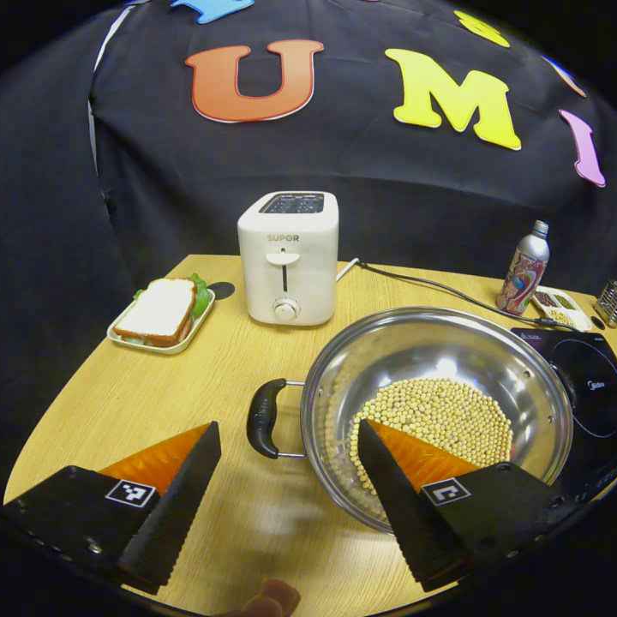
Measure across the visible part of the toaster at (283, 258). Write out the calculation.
Real size ≈ 11.2 cm
Edge pixels: (241, 258), (337, 258)
Apparent size = 337 - 241 = 96 px
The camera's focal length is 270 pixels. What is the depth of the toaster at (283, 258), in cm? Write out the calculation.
Distance from the camera = focal length · real size / apparent size = 270 · 11.2 / 96 = 31.5 cm
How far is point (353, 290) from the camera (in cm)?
44.8
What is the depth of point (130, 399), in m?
0.262
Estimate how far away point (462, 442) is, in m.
0.206
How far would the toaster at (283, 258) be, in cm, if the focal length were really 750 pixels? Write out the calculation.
Distance from the camera = focal length · real size / apparent size = 750 · 11.2 / 96 = 87.5 cm
